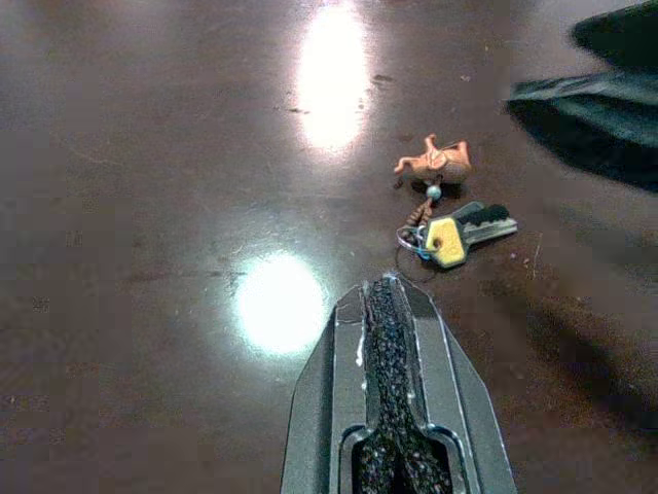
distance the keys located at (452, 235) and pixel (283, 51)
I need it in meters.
0.169 m
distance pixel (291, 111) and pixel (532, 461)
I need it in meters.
0.197 m
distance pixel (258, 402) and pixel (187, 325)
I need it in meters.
0.040 m
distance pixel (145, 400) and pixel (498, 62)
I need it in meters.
0.276 m
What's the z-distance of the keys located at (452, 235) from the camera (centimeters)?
18.5 cm
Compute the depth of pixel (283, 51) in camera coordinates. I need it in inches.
10.6 in
